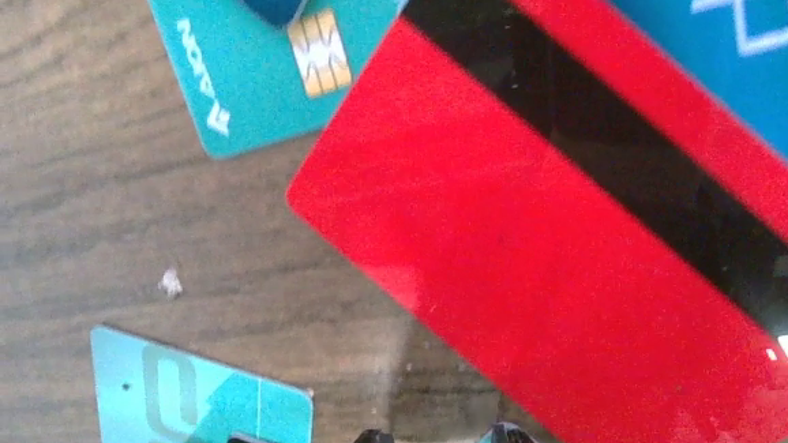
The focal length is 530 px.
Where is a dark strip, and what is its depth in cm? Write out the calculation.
Location: (456, 7)
Opposite edges: (624, 206), (675, 146)
Size in pixels = sqrt((675 - 624)^2 + (206 - 146)^2) = 79 px
Actual size: about 1.0 cm
Depth = focal length * actual size / size in pixels = 530 * 1.0 / 79 = 6.7 cm
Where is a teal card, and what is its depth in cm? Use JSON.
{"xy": [171, 405], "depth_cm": 11.7}
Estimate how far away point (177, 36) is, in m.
0.087
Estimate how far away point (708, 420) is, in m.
0.084
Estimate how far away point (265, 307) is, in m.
0.101
